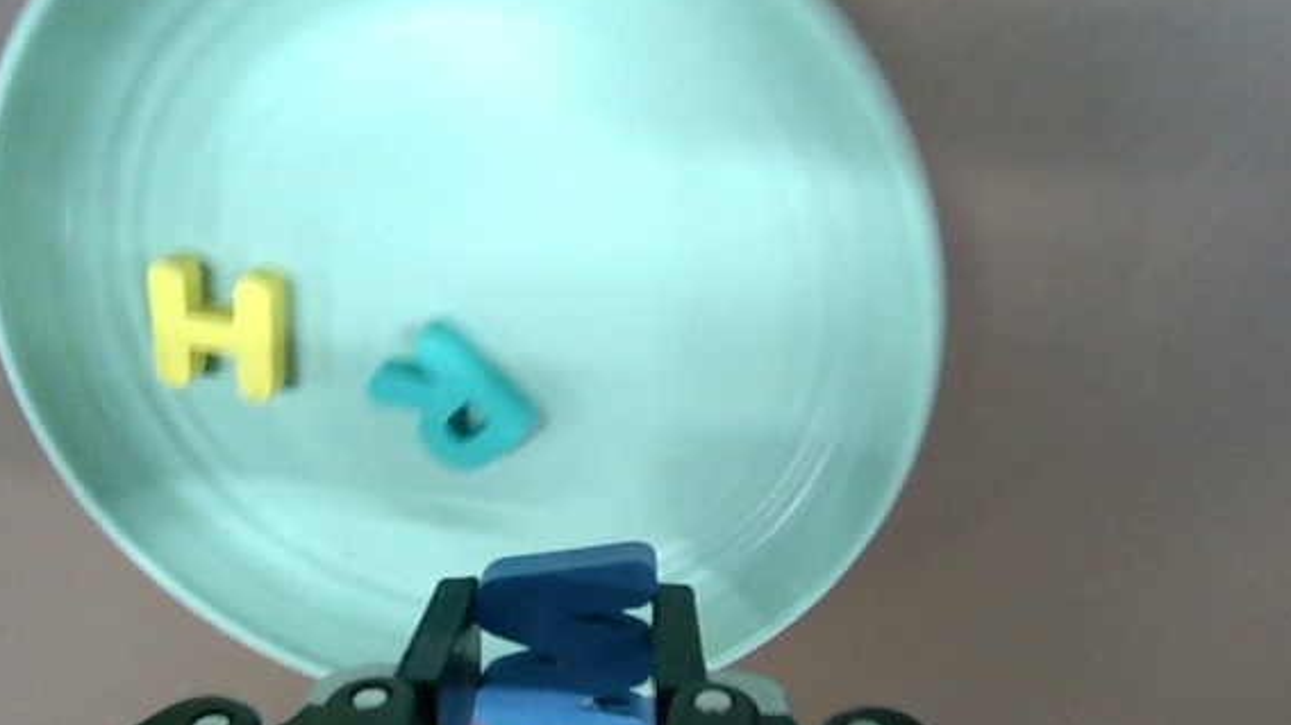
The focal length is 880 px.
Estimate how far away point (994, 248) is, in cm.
18.9
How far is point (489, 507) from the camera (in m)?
0.222
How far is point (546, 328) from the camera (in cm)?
20.2
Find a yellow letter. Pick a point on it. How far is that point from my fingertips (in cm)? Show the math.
Where the fingertips would meet: pixel (563, 658), depth ≈ 16.4 cm
Yellow letter: pixel (189, 328), depth ≈ 20.3 cm
Forward = object depth − fingertip depth = 20.3 − 16.4 = 3.9 cm
Right of the fingertips ≈ -8.9 cm
Down from the fingertips ≈ -6.2 cm
Distance = √(forward² + right² + down²) = √(3.9² + (-8.9)² + (-6.2)²) = 11.5 cm
